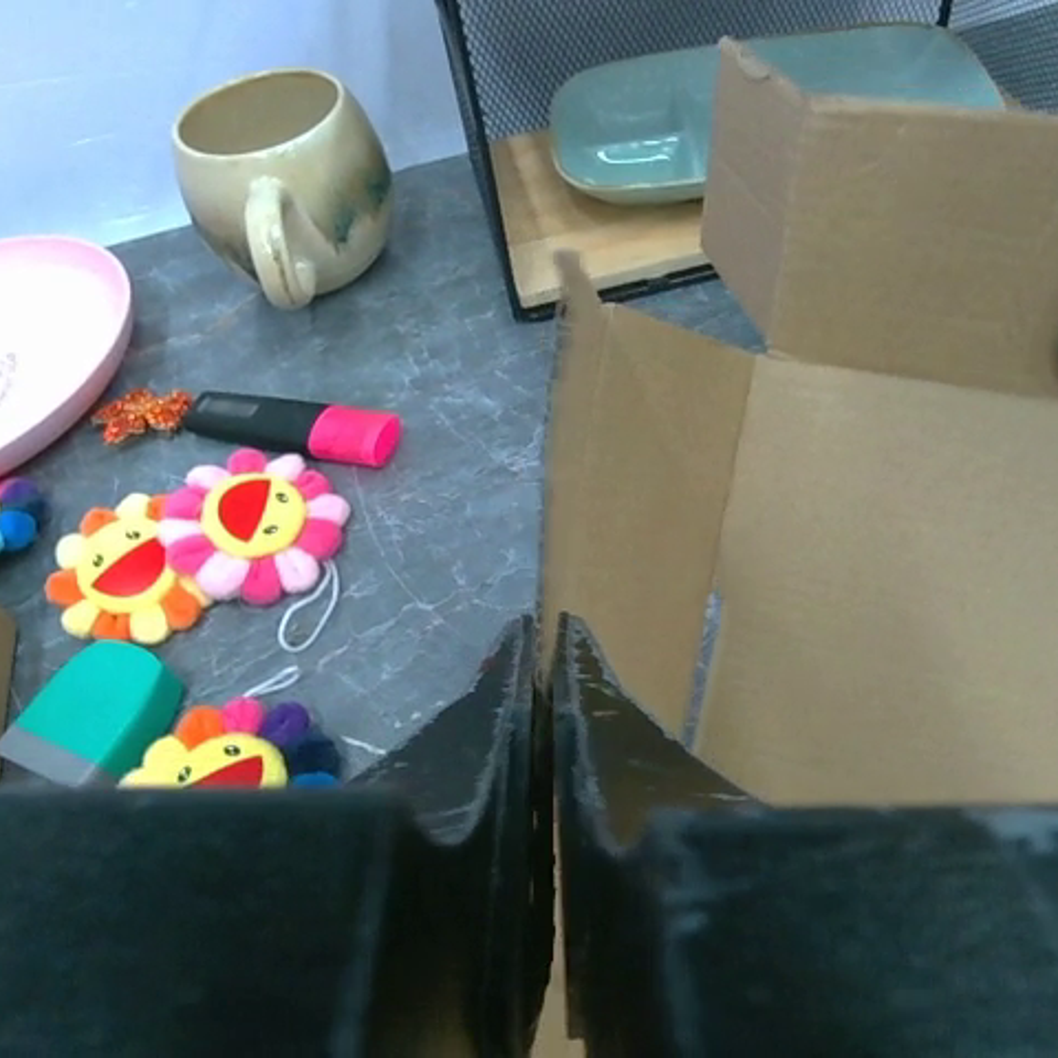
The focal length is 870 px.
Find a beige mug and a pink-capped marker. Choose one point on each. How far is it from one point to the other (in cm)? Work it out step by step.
Beige mug: pixel (283, 164), depth ≈ 38.3 cm
Pink-capped marker: pixel (276, 424), depth ≈ 38.1 cm
Difference in the image plane ≈ 11.7 cm
Depth difference = 38.3 - 38.1 = 0.2 cm
Distance = √(difference in the image plane² + depth difference²) = √(11.7² + 0.2²) = 11.7 cm
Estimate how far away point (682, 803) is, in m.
0.076
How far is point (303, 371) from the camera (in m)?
0.423
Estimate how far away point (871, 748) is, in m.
0.207
